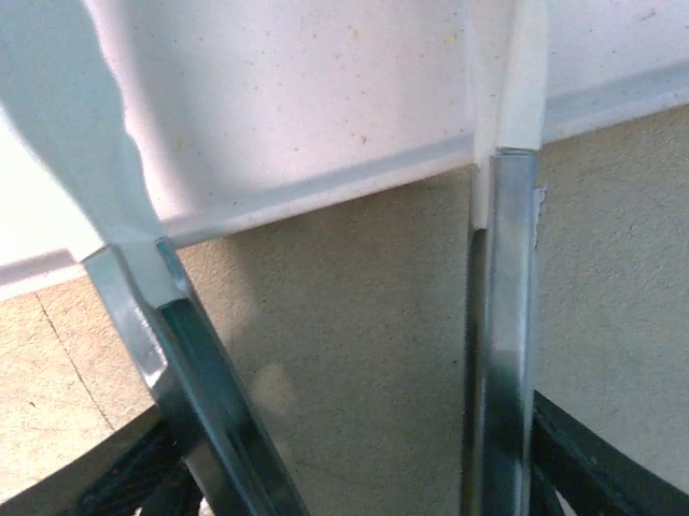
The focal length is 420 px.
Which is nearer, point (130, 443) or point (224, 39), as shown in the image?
point (130, 443)

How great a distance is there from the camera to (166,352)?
65 mm

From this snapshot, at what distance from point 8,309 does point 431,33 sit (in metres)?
0.119

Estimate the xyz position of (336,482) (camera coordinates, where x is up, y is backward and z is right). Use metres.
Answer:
(-0.052, -0.097, -0.002)

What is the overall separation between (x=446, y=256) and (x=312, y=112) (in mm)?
45

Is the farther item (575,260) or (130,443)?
(575,260)

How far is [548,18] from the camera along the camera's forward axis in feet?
0.308

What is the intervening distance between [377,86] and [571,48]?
4.4cm

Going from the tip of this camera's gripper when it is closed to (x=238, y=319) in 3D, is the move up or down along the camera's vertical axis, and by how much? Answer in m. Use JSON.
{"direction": "up", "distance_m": 0.018}

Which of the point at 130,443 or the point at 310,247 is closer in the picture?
the point at 130,443

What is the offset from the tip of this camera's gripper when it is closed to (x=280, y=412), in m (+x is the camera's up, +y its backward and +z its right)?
(-0.004, -0.002, -0.016)

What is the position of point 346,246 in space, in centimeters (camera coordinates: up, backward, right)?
(0.2, -9.8, 0.0)

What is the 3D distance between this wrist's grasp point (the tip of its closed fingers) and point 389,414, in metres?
0.010

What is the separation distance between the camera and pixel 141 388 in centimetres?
9.9

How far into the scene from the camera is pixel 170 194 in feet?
0.318

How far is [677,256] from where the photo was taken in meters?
0.095

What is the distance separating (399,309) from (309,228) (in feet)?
0.092

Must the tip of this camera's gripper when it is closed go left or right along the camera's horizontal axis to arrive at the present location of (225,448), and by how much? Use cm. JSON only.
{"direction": "left", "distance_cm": 2.0}

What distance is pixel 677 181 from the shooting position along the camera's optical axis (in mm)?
95

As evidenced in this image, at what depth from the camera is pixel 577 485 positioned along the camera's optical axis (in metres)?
0.061

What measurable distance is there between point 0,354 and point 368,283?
0.296ft

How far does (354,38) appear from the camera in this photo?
9.6cm

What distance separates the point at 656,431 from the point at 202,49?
135 mm

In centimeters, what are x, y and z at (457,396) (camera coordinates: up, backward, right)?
(-3.2, -9.6, 2.6)

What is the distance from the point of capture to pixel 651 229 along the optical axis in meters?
0.095
